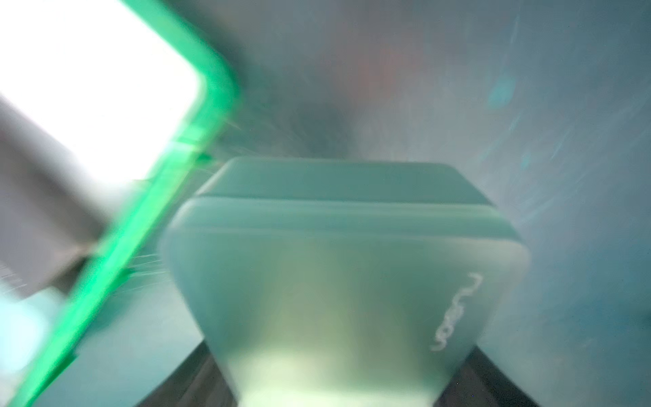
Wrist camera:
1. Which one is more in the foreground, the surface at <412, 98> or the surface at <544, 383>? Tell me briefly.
Going with the surface at <412, 98>.
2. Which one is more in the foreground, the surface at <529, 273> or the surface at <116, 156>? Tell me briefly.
Going with the surface at <116, 156>.
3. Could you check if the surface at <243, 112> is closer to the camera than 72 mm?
No
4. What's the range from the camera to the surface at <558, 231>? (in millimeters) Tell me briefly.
Maybe 195 mm.
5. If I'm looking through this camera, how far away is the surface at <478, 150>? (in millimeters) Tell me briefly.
176 mm or so.
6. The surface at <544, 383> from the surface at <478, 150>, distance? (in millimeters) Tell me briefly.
Estimated: 261 mm.
